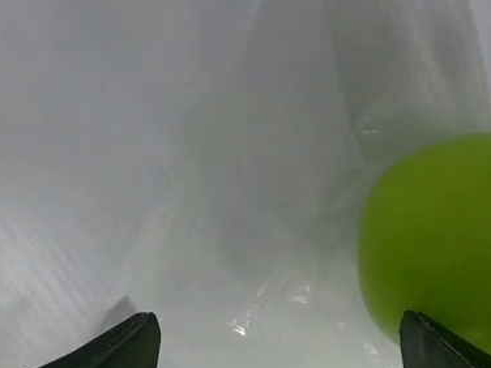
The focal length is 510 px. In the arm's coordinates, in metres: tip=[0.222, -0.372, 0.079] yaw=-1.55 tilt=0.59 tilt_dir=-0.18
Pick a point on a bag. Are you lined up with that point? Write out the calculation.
Bag: pixel (242, 142)
Where the gripper would land: (259, 265)
Offset right in the picture ≈ -0.006 m
Offset up in the picture ≈ 0.048 m
Picture right, in the arm's axes = (cos(yaw), sin(yaw)) = (cos(-1.55), sin(-1.55)) = (0.021, -1.000)
Picture up, in the arm's axes = (-sin(yaw), cos(yaw)) = (1.000, 0.021)
Move = offset right × picture right + offset up × picture up = -0.006 × (0.021, -1.000) + 0.048 × (1.000, 0.021) = (0.048, 0.007) m
Goal = tip + move = (0.222, -0.372) + (0.048, 0.007) = (0.270, -0.365) m
Length of the move = √(0.048² + 0.007²) = 0.049 m
Lined up (within 0.02 m)? 0.049 ≥ 0.02, so no
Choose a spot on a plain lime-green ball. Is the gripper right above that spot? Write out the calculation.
Plain lime-green ball: pixel (483, 248)
Where the gripper would land: (259, 265)
Offset right in the picture ≈ 0.057 m
Offset up in the picture ≈ 0.023 m
Picture right, in the arm's axes = (cos(yaw), sin(yaw)) = (cos(-1.55), sin(-1.55)) = (0.021, -1.000)
Picture up, in the arm's axes = (-sin(yaw), cos(yaw)) = (1.000, 0.021)
Move = offset right × picture right + offset up × picture up = 0.057 × (0.021, -1.000) + 0.023 × (1.000, 0.021) = (0.024, -0.057) m
Goal = tip + move = (0.222, -0.372) + (0.024, -0.057) = (0.246, -0.429) m
Length of the move = √(0.024² + (-0.057)²) = 0.062 m
Lined up (within 0.02 m)? 0.062 ≥ 0.02, so no
